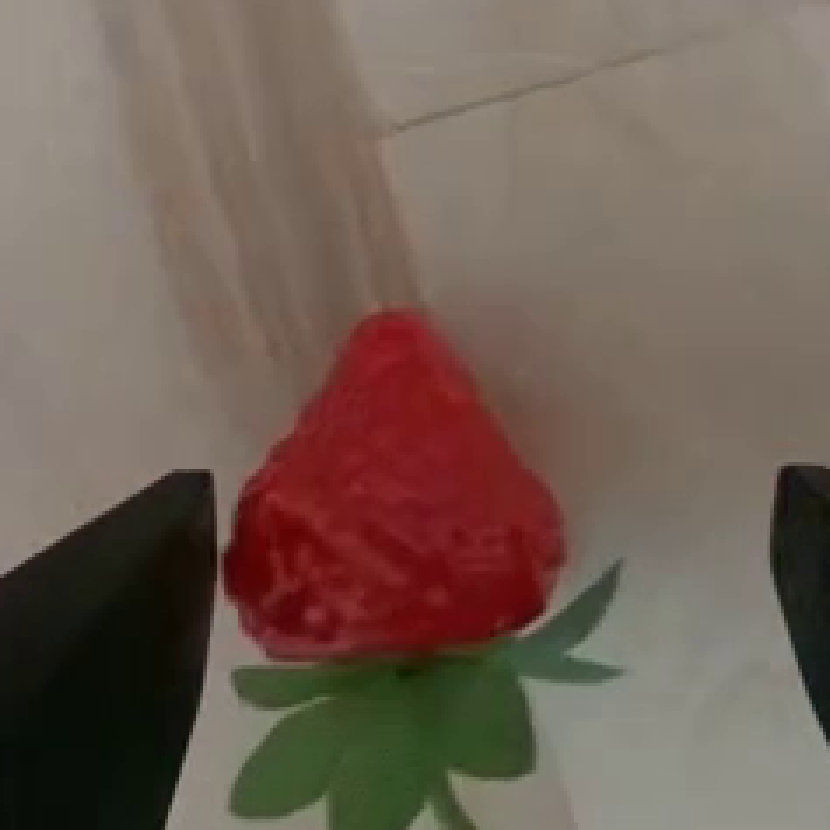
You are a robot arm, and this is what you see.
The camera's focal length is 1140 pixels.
> What's the actual width across the red strawberry? Give it in m. Format: JSON
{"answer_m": 0.030}
> Camera-to-red strawberry range? Give it in m. Format: JSON
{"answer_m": 0.099}
